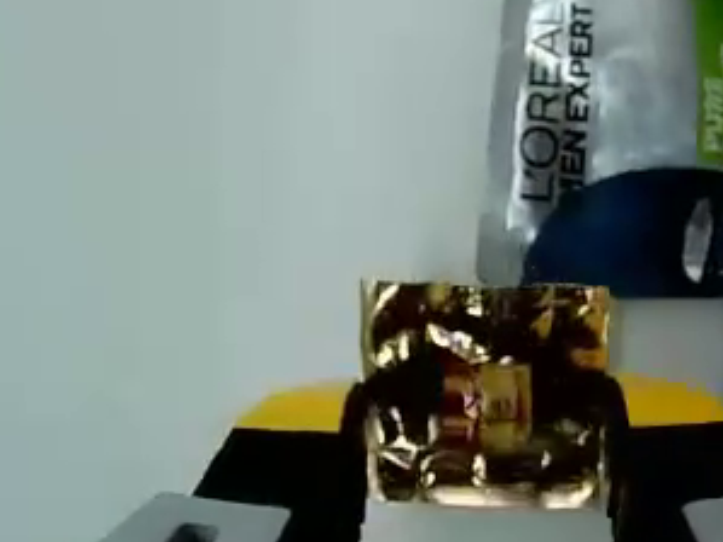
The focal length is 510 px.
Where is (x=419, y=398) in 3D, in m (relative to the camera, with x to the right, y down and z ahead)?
(0.014, 0.033, 0.129)

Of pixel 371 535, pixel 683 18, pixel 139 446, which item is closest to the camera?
pixel 683 18

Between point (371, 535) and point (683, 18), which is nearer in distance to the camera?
point (683, 18)

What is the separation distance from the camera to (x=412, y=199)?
0.151m

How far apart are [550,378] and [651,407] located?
0.036 meters

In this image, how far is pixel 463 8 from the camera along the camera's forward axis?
14.6 cm

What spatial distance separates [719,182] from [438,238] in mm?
87

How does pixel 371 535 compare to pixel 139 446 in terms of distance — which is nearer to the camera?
pixel 371 535

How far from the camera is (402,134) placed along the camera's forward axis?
15.2 cm

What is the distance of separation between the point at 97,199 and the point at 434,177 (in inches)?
5.22

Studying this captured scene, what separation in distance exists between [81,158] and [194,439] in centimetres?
11.7

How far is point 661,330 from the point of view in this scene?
0.132 metres

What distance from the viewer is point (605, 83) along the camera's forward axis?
132 mm

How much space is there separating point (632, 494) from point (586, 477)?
0.054 metres

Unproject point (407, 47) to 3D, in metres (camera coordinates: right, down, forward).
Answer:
(0.013, -0.070, 0.151)

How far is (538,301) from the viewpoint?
0.121m

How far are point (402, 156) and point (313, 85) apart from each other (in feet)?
0.128

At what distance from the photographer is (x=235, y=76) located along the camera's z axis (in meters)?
0.168

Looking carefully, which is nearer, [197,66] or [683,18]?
[683,18]

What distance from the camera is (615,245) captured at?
0.436ft

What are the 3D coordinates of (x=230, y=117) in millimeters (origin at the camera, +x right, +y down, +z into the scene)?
(-46, -50, 168)

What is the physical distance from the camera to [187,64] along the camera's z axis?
17.4cm

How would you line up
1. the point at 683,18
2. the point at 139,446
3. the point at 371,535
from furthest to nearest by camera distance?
the point at 139,446 > the point at 371,535 > the point at 683,18
